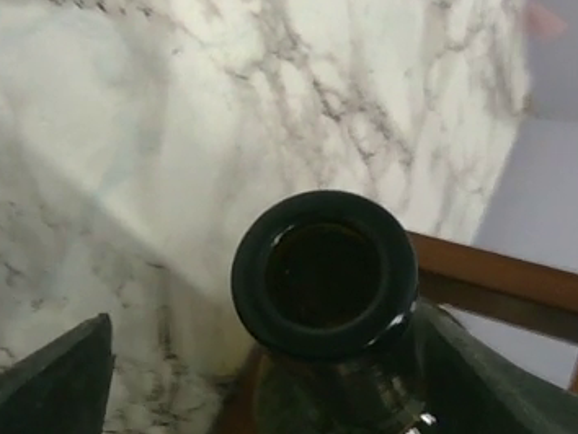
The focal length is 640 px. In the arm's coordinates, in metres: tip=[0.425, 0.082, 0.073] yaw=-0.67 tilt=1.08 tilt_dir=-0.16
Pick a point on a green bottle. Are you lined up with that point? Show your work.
Green bottle: pixel (324, 273)
Where the gripper would land if lowered vertically: (95, 277)
Error right in the picture ≈ -0.017 m (measured parallel to the ground, though from here the point appears right of the landing spot)
Error up in the picture ≈ 0.030 m
Picture right, in the arm's axes = (cos(yaw), sin(yaw)) = (cos(-0.67), sin(-0.67)) = (0.784, -0.621)
Picture up, in the arm's axes = (-sin(yaw), cos(yaw)) = (0.621, 0.784)
Move = error right * picture right + error up * picture up = -0.017 * (0.784, -0.621) + 0.030 * (0.621, 0.784) = (0.005, 0.034) m
New position = tip + move = (0.425, 0.082) + (0.005, 0.034) = (0.430, 0.116) m
Length of the move = sqrt(0.005^2 + 0.034^2) = 0.034 m
Lined up (within 0.02 m)? 0.034 >= 0.02, so no
